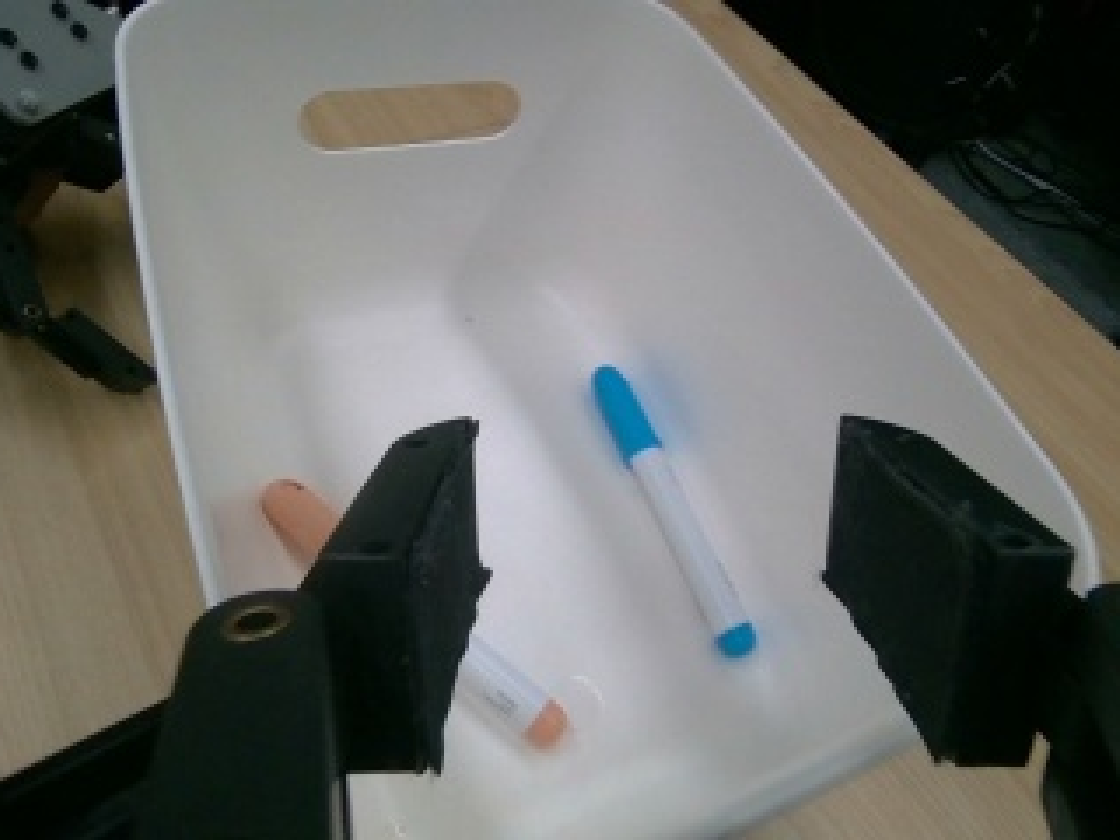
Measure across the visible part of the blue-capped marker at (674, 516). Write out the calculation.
True size ≈ 13.1 cm
Endpoints: (600, 367), (744, 655)
Size in the image = √((744 - 600)² + (655 - 367)²) = 322 px
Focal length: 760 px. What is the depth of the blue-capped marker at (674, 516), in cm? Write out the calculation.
Distance from the camera = focal length · true size / size in the image = 760 · 13.1 / 322 = 30.9 cm
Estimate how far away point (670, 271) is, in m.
0.310
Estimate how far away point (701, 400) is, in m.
0.312
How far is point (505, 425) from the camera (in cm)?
32.4
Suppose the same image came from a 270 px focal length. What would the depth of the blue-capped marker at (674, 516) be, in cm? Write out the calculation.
Distance from the camera = focal length · true size / size in the image = 270 · 13.1 / 322 = 11.0 cm
